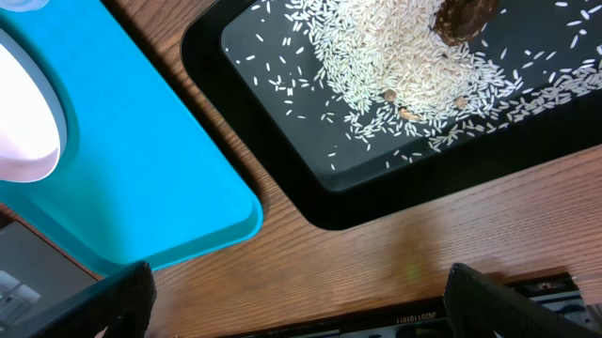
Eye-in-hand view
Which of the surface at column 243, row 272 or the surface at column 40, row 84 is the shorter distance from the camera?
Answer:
surface at column 40, row 84
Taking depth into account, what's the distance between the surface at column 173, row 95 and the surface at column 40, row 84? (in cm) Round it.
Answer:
12
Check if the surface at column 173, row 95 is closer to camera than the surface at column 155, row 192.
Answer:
Yep
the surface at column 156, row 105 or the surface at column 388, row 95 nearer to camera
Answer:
surface at column 388, row 95
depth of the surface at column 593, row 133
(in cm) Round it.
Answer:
18
